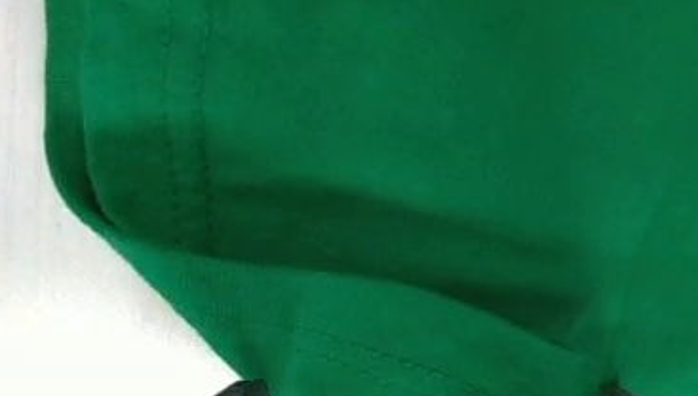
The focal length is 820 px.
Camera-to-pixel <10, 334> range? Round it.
7 in.
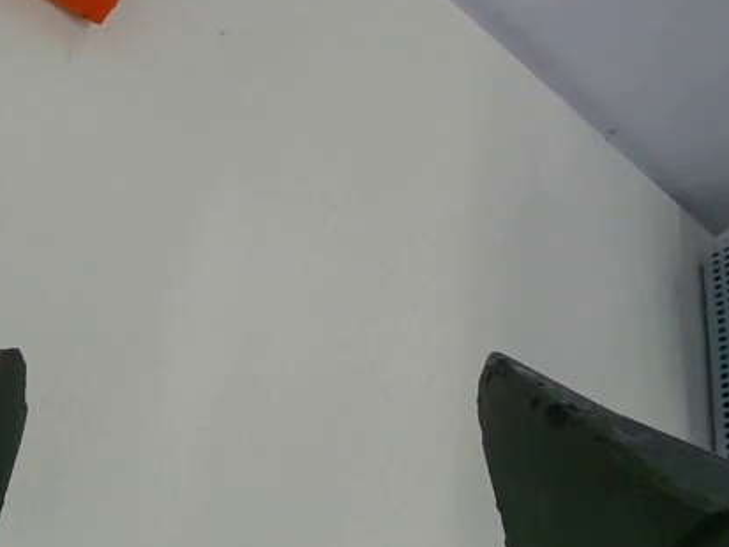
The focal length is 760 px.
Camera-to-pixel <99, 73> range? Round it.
16 in.
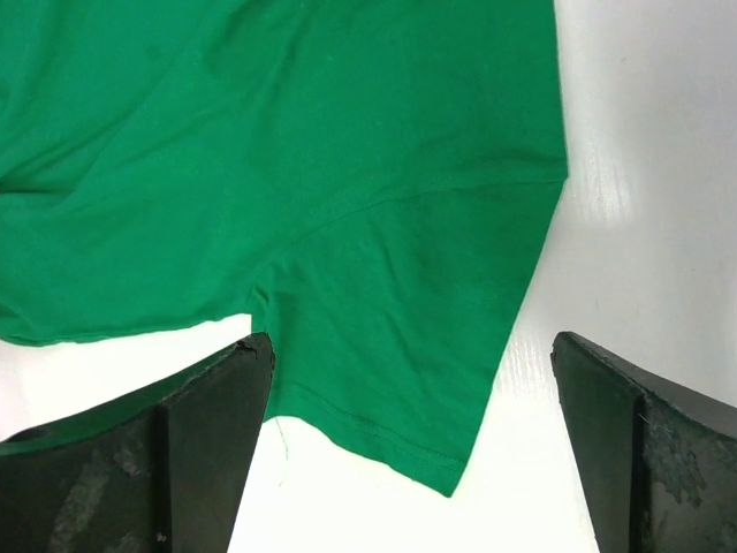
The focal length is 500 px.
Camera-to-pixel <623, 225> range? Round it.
8 in.
